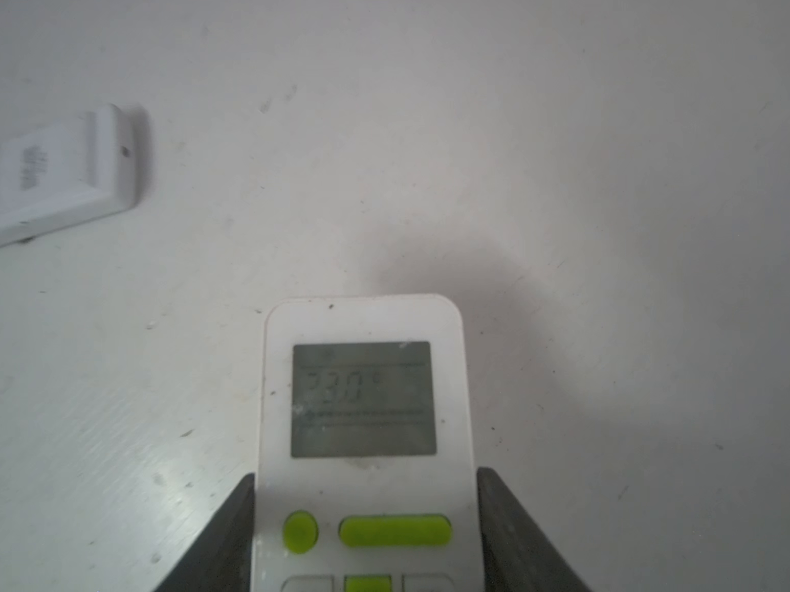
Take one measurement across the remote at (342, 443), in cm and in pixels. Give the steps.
Actual size ≈ 5.2 cm
Edge pixels: (259, 443), (472, 443)
Size in the image = 472 - 259 = 213 px
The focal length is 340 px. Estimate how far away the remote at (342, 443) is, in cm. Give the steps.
Depth = focal length * actual size / size in the image = 340 * 5.2 / 213 = 8.3 cm
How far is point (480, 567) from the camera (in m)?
0.077
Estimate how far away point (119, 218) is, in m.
0.178
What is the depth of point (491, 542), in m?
0.077
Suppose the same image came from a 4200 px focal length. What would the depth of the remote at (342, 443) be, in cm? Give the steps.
Depth = focal length * actual size / size in the image = 4200 * 5.2 / 213 = 102.5 cm
